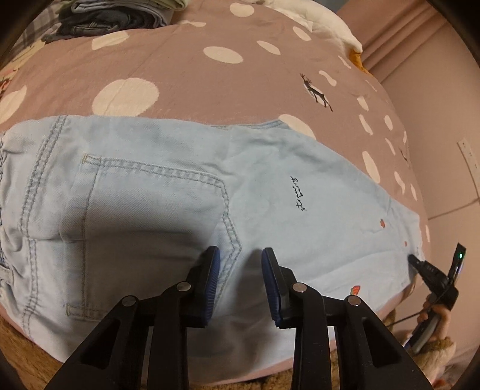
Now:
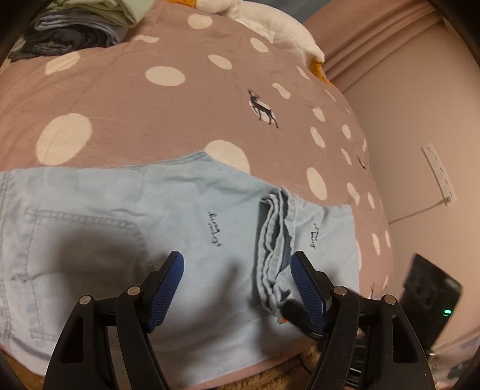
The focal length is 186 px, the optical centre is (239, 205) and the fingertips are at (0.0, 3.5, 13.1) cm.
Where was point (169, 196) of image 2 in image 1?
[252, 157]
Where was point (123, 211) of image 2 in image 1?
[213, 166]
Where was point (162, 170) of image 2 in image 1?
[245, 132]
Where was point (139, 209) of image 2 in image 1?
[226, 167]
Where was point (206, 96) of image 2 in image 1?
[265, 75]
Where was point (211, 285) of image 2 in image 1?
[296, 249]
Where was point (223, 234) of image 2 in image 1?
[305, 199]
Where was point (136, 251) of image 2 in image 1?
[220, 212]
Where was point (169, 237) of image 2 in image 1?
[254, 198]
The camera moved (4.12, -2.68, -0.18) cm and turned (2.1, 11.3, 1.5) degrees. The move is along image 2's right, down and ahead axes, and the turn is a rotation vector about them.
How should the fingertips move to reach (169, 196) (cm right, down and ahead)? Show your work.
Same point in image 1: (252, 157)
Lens distortion: too large to triangulate
Estimated depth ≈ 14.8 cm
Right of the camera ≈ -5.9 cm
Down from the camera ≈ -0.8 cm
From the fingertips = (right, down, depth) - fingertips = (-5.9, -0.8, 14.8) - (0.0, 3.5, 13.1) = (-5.9, -4.3, 1.7) cm
Between the fingers? no
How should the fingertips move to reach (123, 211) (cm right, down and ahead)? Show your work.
Same point in image 1: (213, 166)
Lens distortion: too large to triangulate
Estimated depth ≈ 11.4 cm
Right of the camera ≈ -8.3 cm
Down from the camera ≈ 0.4 cm
From the fingertips = (right, down, depth) - fingertips = (-8.3, 0.4, 11.4) - (0.0, 3.5, 13.1) = (-8.3, -3.1, -1.7) cm
Between the fingers? no
